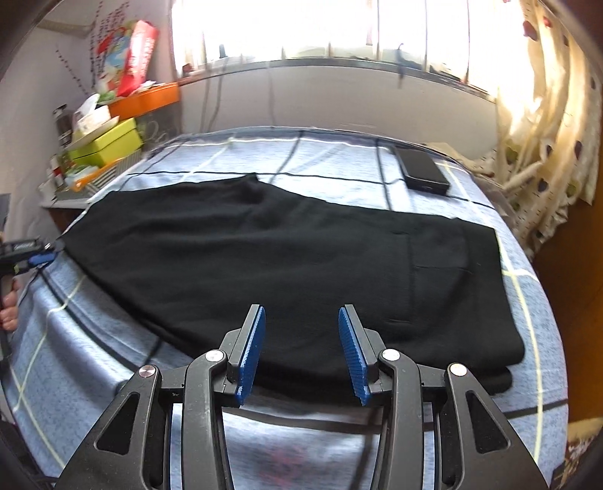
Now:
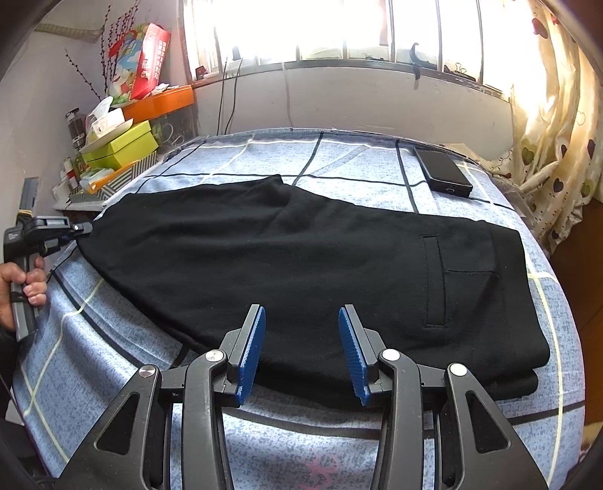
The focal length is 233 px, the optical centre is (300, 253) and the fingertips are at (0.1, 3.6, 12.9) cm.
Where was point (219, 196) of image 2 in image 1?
[197, 194]
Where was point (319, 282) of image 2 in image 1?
[287, 277]
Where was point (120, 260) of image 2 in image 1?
[101, 256]
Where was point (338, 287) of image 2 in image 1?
[306, 281]
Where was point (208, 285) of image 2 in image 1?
[182, 279]
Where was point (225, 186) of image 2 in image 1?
[203, 184]
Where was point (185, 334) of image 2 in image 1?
[159, 327]
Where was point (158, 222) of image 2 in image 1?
[138, 219]
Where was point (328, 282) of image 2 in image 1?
[296, 276]
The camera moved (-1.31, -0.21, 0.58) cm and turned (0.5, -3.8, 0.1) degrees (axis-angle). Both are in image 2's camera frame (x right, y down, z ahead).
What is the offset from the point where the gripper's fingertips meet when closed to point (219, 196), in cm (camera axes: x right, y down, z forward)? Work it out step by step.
In image 1: (197, 194)
Lens distortion: small
Corrected for the turn = (197, 194) rotated by (-0.5, 3.8, -0.1) degrees = (215, 198)
Disparity in x = 215 - 219 = -4 px, too small to triangulate
Depth by eye: about 29.9 cm
Right of the camera: about -11.1 cm
Down from the camera: about -7.7 cm
From the fingertips = (right, down, depth) - fingertips = (-11.1, -7.7, 29.9) - (0.1, 3.6, 12.9) = (-11.2, -11.3, 17.0) cm
If I closed now, would that point be between the fingertips? no
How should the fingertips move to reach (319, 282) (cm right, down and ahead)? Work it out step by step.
In image 1: (287, 277)
Lens distortion: too large to triangulate
Depth by eye: about 17.7 cm
Right of the camera = (x - centre x) * depth / focal length = (319 - 300) * 17.7 / 233 = 1.4 cm
Down from the camera = (y - centre y) * depth / focal length = (282 - 253) * 17.7 / 233 = 2.2 cm
From the fingertips = (right, down, depth) - fingertips = (1.4, 2.2, 17.7) - (0.1, 3.6, 12.9) = (1.3, -1.4, 4.8) cm
If I closed now, would that point be between the fingertips? no
